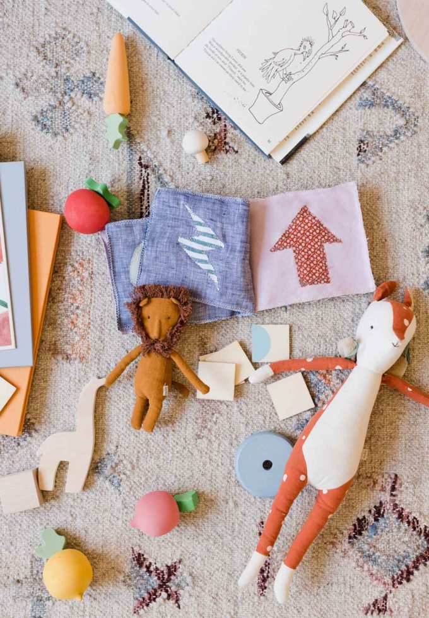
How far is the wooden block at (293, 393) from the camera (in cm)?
83.9
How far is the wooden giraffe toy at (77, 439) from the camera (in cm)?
84.2
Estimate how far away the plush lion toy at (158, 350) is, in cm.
78.5
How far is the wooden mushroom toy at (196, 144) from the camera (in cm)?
83.3
